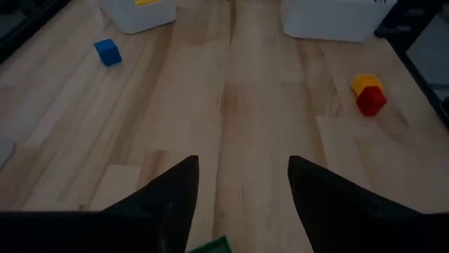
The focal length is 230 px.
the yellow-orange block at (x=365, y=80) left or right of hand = right
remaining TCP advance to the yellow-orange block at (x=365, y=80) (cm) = 26.5
